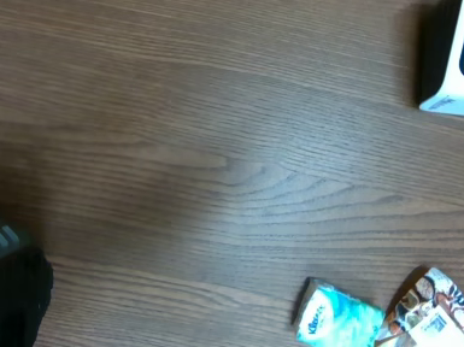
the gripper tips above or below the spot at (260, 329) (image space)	above
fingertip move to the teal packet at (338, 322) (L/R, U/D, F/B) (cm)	right 8.1; down 24.3; forward 17.4
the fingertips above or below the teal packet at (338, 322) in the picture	above
